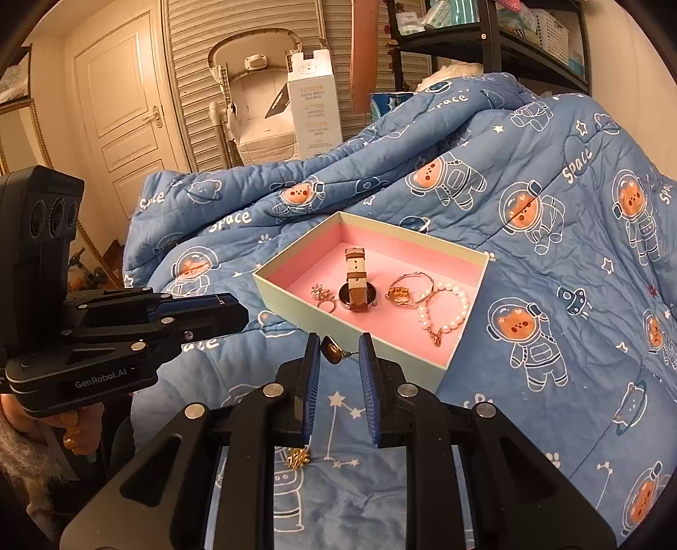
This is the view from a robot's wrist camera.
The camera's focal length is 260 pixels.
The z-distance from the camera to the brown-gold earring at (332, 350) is 0.12 m.
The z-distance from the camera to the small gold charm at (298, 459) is 0.15 m.
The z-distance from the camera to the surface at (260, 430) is 0.06 m.
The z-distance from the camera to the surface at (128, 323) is 0.13 m.
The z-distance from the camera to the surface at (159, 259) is 0.38 m.
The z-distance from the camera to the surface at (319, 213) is 0.42 m.
